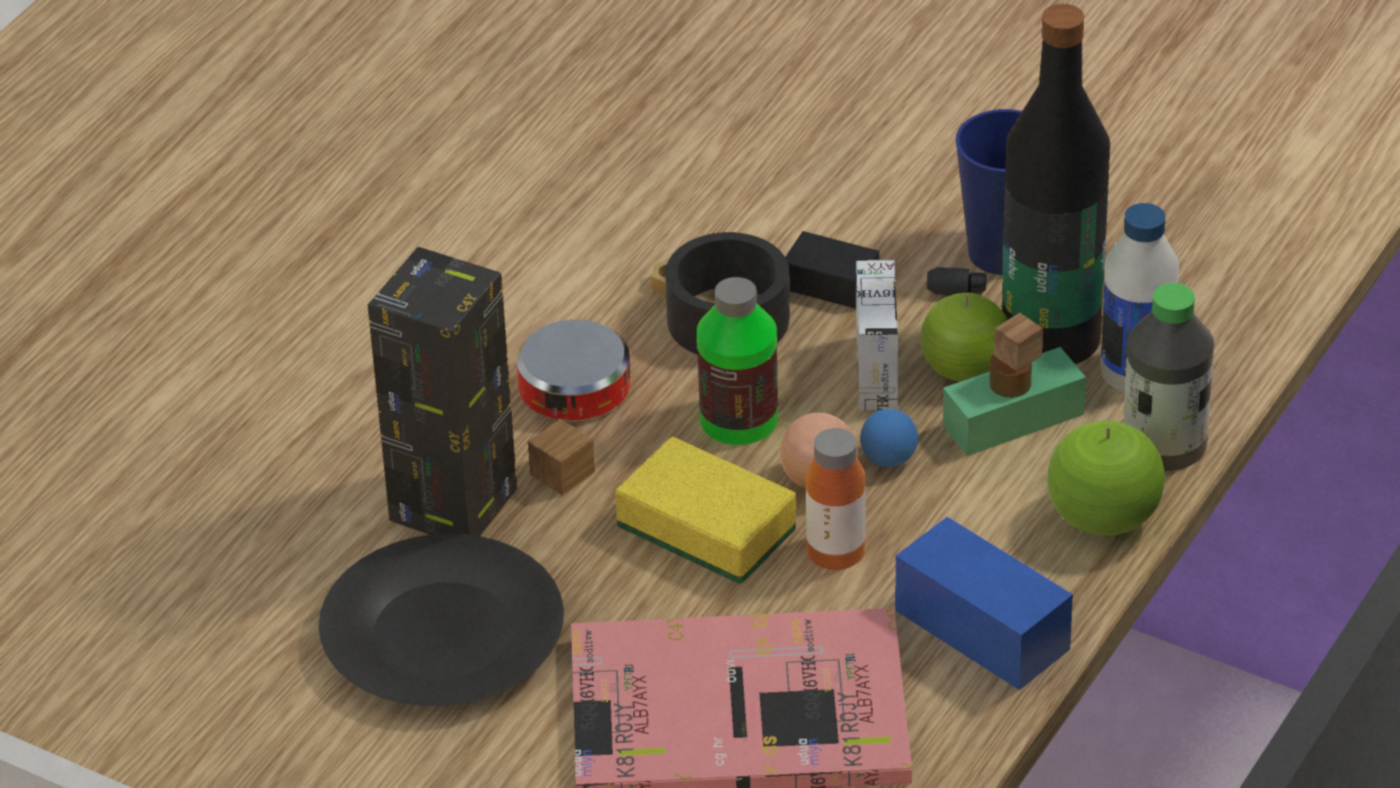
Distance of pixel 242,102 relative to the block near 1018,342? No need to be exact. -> Looks like 0.7 m.
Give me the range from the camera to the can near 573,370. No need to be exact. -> The depth is 3.2 m.
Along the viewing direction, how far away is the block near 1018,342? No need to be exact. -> It's about 3.1 m away.
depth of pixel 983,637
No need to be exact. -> The camera is 3.0 m from pixel 983,637.
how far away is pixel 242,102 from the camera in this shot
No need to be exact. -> Looks like 3.5 m.
